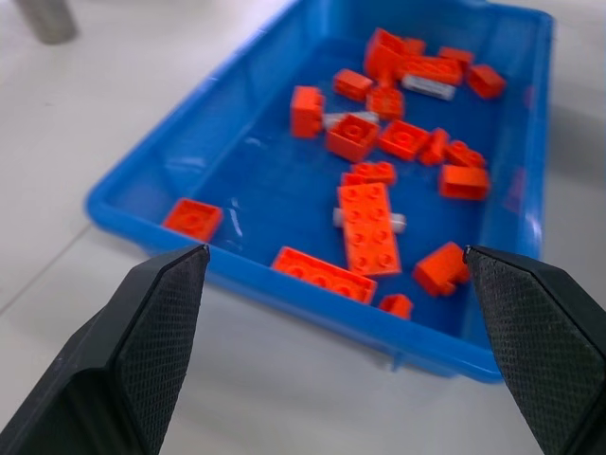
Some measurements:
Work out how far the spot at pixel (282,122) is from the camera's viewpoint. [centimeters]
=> 32.2 centimeters
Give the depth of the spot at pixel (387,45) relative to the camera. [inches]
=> 13.7 inches
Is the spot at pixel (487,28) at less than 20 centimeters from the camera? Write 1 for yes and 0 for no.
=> 0
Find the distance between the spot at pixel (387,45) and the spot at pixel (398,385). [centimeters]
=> 30.0 centimeters
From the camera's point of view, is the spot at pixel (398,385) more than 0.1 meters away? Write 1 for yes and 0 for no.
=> 1
